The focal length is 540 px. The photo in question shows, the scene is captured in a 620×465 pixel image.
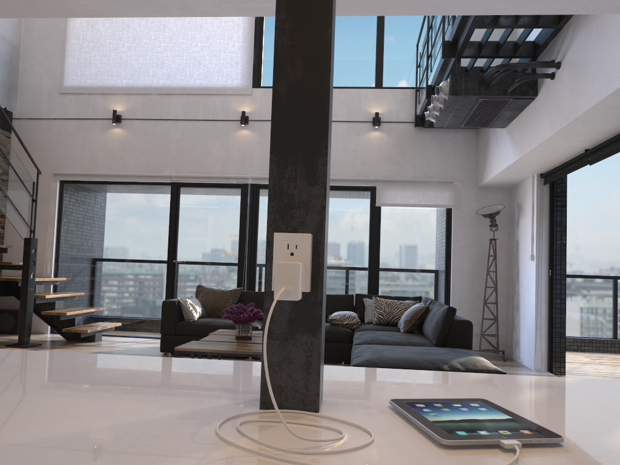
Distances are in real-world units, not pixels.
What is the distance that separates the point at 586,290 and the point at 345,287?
11.5 feet

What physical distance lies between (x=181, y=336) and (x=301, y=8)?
511cm

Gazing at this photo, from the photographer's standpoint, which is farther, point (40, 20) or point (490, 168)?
point (40, 20)

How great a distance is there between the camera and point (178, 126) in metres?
7.06

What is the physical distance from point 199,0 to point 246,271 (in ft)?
15.1

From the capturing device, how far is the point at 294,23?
3.05ft

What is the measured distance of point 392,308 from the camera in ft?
19.1

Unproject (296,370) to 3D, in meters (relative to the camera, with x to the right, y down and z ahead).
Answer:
(-0.02, 0.22, 0.89)

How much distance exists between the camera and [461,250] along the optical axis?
6.65 meters

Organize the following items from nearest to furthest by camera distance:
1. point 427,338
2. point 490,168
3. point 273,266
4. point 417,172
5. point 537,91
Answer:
point 273,266
point 537,91
point 427,338
point 490,168
point 417,172

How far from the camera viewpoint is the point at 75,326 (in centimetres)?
648

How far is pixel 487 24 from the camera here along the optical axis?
3.97 meters

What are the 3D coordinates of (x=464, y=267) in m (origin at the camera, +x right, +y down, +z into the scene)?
(1.90, 0.33, 6.63)

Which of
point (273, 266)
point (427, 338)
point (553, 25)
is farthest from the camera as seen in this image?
point (427, 338)

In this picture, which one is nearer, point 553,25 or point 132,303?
point 553,25

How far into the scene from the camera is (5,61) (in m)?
7.01

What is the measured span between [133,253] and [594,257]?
130ft

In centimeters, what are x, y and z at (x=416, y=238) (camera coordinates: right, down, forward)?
(134, -2, 679)

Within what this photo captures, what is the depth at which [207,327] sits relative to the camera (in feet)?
18.5

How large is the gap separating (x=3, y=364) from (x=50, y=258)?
256 inches

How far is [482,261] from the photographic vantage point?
662 centimetres

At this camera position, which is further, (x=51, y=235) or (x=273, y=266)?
(x=51, y=235)

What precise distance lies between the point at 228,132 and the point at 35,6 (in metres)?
4.32
